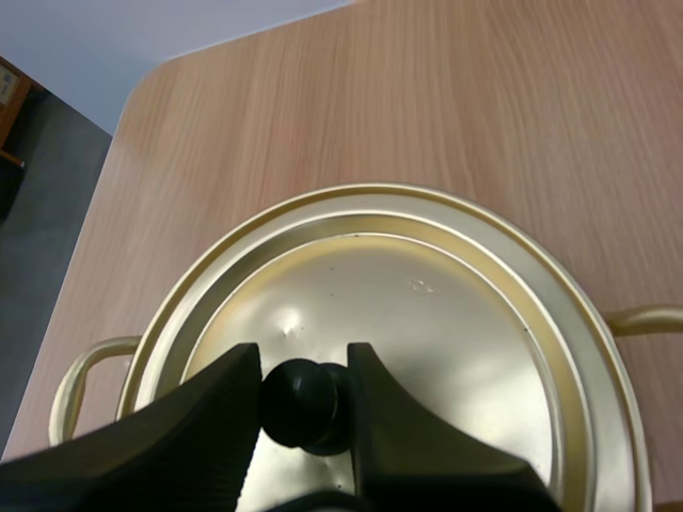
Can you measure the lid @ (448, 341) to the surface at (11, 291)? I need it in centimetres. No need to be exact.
Roughly 193 cm.
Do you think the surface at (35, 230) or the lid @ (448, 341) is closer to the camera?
The lid @ (448, 341).
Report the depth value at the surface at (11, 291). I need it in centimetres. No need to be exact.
Roughly 155 cm.
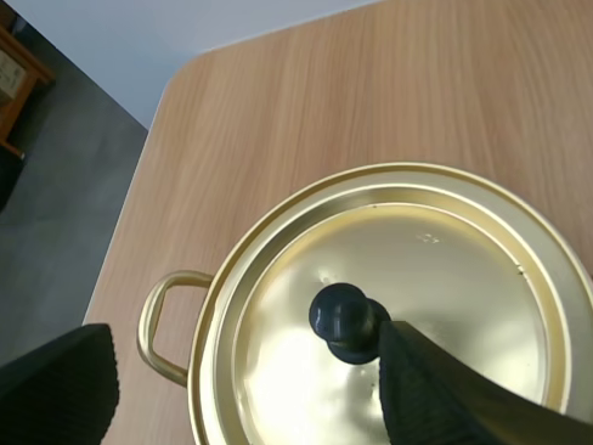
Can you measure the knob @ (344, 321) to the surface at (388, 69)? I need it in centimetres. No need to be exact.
Roughly 26 cm.
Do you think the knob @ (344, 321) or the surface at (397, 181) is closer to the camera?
The knob @ (344, 321).
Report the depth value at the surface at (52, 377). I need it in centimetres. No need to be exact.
Roughly 9 cm.
